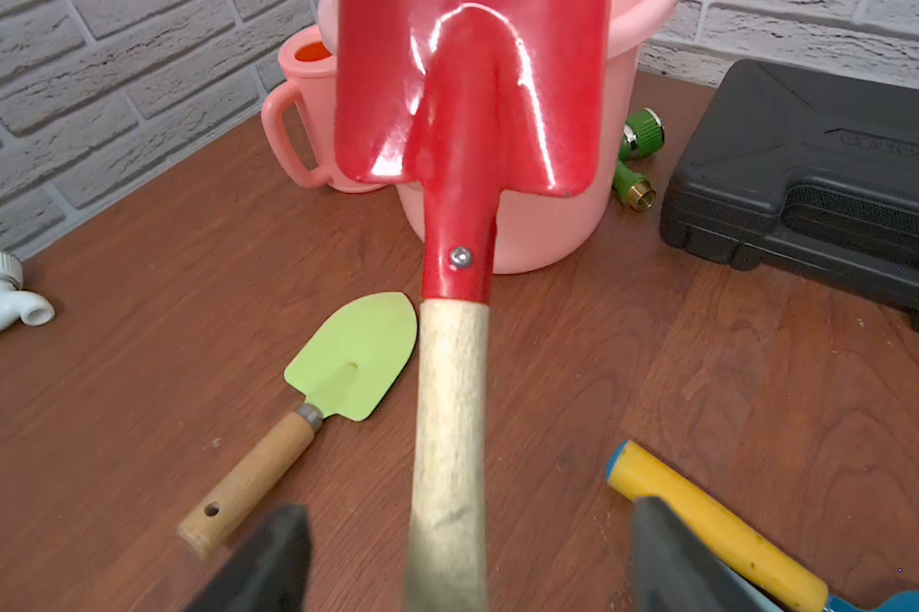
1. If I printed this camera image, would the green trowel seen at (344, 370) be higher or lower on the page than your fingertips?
higher
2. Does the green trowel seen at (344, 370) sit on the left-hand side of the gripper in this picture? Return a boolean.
true
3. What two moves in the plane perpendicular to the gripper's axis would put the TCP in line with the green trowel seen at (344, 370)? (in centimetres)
left 9.5 centimetres and down 13.3 centimetres
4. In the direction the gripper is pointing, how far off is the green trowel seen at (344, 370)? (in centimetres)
around 21.0 centimetres
